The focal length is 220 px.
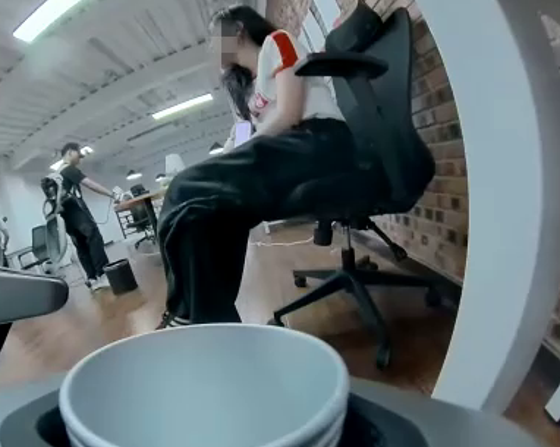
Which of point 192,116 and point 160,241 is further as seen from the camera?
point 192,116

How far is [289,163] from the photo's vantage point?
543 mm

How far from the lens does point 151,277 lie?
161.0 centimetres

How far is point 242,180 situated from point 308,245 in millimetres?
1223

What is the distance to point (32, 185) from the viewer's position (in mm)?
2625

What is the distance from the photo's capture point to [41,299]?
0.072 meters

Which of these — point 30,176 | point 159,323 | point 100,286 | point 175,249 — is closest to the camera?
point 175,249

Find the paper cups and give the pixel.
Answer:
(205, 438)

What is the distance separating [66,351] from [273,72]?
148.9cm

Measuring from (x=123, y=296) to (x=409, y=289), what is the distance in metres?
1.730

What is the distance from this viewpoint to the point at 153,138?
4.557 m

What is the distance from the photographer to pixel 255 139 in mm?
554

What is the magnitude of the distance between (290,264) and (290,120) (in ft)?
3.130

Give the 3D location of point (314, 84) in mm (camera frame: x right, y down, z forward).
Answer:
(122, -418, 653)

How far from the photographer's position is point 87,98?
2494mm

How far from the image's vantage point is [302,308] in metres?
0.890

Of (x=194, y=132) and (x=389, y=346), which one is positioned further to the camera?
(x=194, y=132)

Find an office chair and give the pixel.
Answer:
(374,131)

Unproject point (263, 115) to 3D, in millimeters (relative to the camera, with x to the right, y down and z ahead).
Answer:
(-40, -352, 705)
